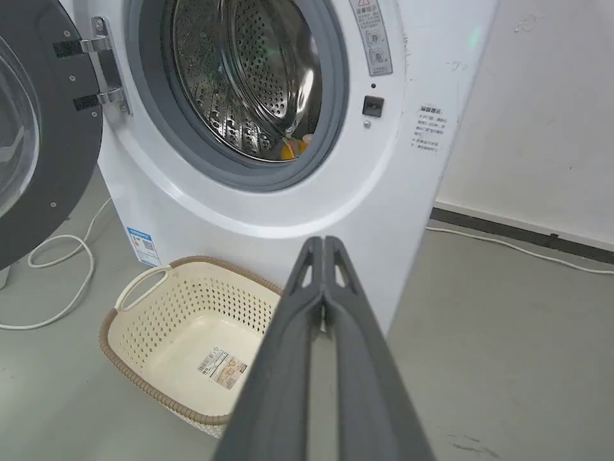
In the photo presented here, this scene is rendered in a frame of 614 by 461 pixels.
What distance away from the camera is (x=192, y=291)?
0.646 m

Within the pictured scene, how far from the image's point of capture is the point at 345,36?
32.9 cm

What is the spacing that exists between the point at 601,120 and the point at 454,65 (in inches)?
25.82

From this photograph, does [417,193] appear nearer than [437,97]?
No

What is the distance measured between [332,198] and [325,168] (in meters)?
0.046

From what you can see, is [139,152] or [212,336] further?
[212,336]

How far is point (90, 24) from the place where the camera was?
0.443 m

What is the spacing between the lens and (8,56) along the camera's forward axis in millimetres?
366

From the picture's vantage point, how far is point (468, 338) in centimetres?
66.0

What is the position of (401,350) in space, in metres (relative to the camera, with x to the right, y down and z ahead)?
(0.195, 0.247, 0.637)

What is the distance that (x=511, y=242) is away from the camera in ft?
2.912

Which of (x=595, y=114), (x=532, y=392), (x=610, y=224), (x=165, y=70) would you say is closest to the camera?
(x=165, y=70)

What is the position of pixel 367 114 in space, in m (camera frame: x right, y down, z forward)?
(0.071, -0.136, 0.365)

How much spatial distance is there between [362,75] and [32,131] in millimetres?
397

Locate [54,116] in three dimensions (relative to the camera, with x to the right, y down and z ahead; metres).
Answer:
(-0.351, -0.157, 0.430)

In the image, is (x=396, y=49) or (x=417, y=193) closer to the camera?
(x=396, y=49)

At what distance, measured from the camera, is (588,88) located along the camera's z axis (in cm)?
64.4

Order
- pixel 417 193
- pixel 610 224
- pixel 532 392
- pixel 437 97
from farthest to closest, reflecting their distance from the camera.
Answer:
pixel 610 224
pixel 532 392
pixel 417 193
pixel 437 97

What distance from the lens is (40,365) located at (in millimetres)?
592

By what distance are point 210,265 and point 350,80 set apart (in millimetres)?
426

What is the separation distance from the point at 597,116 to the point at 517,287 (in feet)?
1.430

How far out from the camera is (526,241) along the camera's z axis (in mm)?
885

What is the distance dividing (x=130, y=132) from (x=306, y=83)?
0.412 meters
